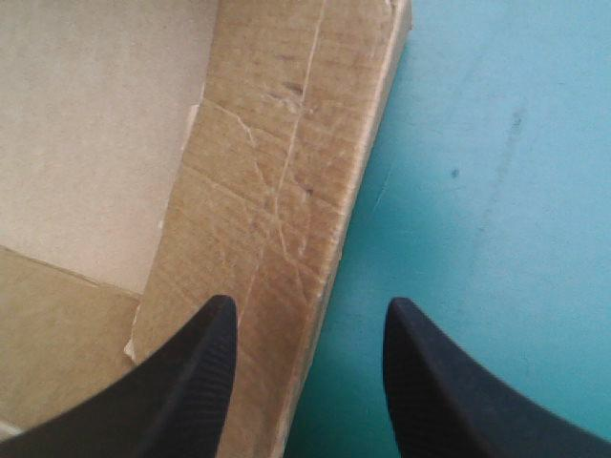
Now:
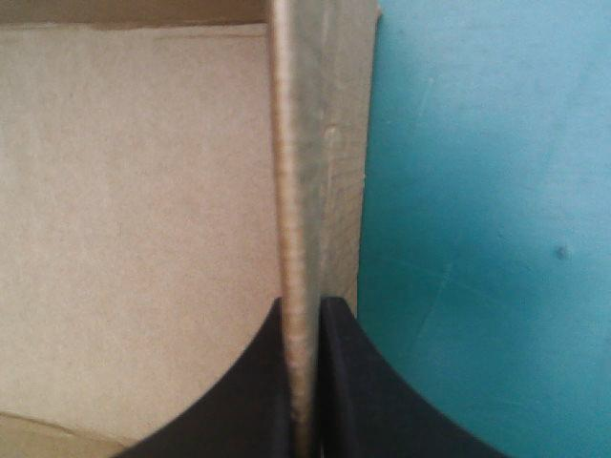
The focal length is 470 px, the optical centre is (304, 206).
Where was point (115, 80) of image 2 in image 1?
[150, 44]
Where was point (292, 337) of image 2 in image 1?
moved
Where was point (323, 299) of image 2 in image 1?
on the gripper
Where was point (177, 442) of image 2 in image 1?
on the gripper
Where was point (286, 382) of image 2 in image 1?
on the gripper
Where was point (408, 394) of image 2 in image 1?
on the gripper
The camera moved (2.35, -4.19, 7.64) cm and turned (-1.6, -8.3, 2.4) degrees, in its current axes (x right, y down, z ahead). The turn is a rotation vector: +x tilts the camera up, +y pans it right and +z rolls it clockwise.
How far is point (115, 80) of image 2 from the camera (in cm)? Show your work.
Match in image 1: (150, 44)
Lens distortion: small
With the camera's turn undone = (150, 44) rotated by (1.6, 8.3, -2.4) degrees = (215, 40)
Disparity in x = 215 − 115 = 100 px
Pixels from centre = 215 − 304 = -89 px
Depth = (focal length × move right − pixels from centre × move ahead) / disparity = (470 × 2.35 − (-89) × 7.64) / 100 = (1104.5 − (-679.96)) / 100 = 1784.46 / 100 = 17.8 cm
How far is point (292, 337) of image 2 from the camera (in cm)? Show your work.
Match in image 1: it moved, so can't triangulate
Depth by eye ≈ 9.3 cm
